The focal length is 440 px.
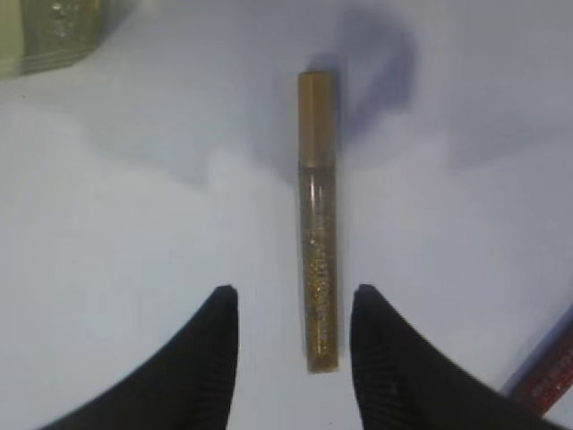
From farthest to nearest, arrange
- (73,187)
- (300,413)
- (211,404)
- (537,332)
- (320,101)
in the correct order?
1. (300,413)
2. (537,332)
3. (73,187)
4. (320,101)
5. (211,404)

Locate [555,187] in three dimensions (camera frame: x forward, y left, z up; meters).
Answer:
(0.170, -0.103, 0.005)

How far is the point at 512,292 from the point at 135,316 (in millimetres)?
163

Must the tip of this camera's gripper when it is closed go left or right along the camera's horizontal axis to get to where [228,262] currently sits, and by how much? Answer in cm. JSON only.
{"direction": "left", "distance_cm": 2.7}

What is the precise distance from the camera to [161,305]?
0.634 ft

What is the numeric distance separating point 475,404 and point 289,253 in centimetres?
11.9

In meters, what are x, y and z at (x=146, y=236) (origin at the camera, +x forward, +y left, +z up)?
(0.181, 0.058, -0.015)

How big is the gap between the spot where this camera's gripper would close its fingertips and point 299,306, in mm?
74

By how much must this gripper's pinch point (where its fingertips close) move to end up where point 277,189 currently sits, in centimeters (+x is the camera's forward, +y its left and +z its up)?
(5.2, 0.6, 3.6)

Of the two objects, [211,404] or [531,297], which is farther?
[531,297]

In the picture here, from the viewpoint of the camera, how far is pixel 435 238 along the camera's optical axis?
17.9cm

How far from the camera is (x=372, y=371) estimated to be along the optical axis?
95 mm

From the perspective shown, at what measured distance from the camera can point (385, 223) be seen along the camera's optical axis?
176 millimetres

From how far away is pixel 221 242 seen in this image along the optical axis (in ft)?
0.595

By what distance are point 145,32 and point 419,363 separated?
0.134m

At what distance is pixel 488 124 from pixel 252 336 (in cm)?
13.1

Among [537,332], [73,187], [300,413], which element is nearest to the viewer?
[73,187]

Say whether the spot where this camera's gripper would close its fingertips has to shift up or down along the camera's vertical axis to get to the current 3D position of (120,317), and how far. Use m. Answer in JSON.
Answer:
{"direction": "down", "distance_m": 0.020}

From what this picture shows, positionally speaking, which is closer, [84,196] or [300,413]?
[84,196]

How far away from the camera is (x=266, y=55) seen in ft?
0.505

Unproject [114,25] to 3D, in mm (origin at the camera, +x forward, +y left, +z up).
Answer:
(151, 59, 60)

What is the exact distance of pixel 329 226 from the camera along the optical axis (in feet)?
0.551

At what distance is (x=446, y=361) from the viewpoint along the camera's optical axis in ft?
0.269

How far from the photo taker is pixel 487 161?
0.166m

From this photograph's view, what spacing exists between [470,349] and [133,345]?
152mm

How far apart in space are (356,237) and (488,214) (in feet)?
0.170

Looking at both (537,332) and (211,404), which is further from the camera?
(537,332)
